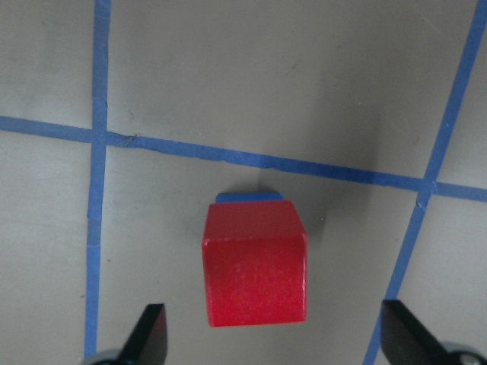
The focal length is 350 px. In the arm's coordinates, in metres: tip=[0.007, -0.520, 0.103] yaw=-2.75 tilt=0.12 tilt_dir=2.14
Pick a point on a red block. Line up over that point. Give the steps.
Red block: at (254, 241)
Spot straight below the gripper: (268, 294)
Gap right in the image: about -0.007 m
Gap up in the image: about 0.028 m
Image right, in the arm's axes = (cos(yaw), sin(yaw)) = (cos(-2.75), sin(-2.75)) = (-0.924, -0.382)
Image up, in the arm's axes = (-sin(yaw), cos(yaw)) = (0.382, -0.924)
Move = gap right * image right + gap up * image up = -0.007 * (-0.924, -0.382) + 0.028 * (0.382, -0.924) = (0.017, -0.023) m
Goal = tip + move = (0.007, -0.520) + (0.017, -0.023) = (0.024, -0.543) m
Length of the move = sqrt(0.017^2 + (-0.023)^2) = 0.029 m
Lined up before the move (within 0.02 m)? 0.029 >= 0.02, so no
